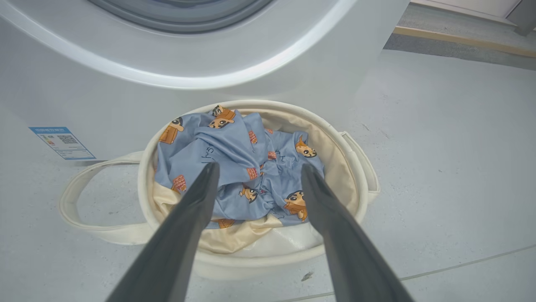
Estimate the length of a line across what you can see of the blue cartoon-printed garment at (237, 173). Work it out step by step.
Actual span ≈ 17.5 cm
Endpoints: (227, 226), (249, 114)
Apparent span = √((249 − 227)² + (226 − 114)²) = 114 px
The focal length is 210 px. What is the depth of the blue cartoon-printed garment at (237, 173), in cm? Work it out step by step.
Depth = focal length × actual span ÷ apparent span = 210 × 17.5 ÷ 114 = 32.2 cm
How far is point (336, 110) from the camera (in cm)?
43.0
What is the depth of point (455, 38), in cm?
104.7
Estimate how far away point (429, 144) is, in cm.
70.4
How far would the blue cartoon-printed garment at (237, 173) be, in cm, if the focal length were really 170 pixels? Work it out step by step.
Depth = focal length × actual span ÷ apparent span = 170 × 17.5 ÷ 114 = 26.1 cm
